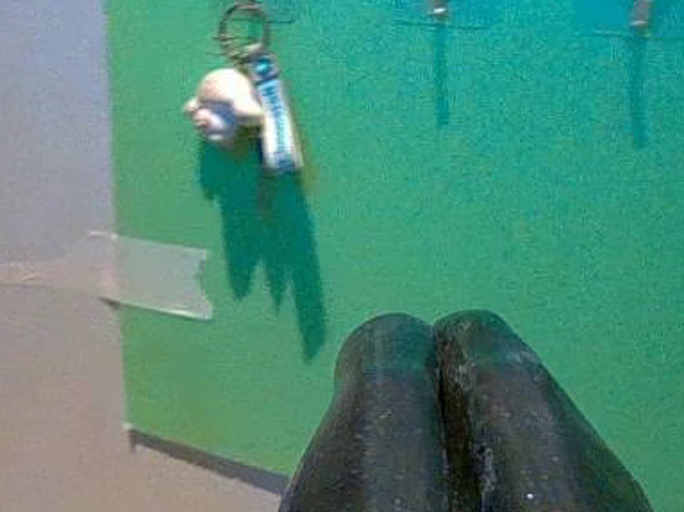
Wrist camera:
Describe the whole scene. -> A green board has hooks or pins along its top, and a keychain with a pale figure and a printed tag hangs at the upper left. A strip of translucent tape crosses the board's left edge onto the pale surface behind it. Two dark gripper fingers reach up from the bottom of the view.
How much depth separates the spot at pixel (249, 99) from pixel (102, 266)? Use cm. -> 8.7 centimeters
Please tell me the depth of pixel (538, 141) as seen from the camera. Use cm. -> 31.5 centimeters
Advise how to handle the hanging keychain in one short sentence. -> Grip it gently near the ring and lift it clear of its hook before pulling it away.
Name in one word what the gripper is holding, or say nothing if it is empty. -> Nothing
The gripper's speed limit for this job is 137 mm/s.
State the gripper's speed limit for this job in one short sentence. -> The gripper's speed limit is 137 mm/s.
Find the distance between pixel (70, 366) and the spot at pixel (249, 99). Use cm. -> 22.2 centimeters
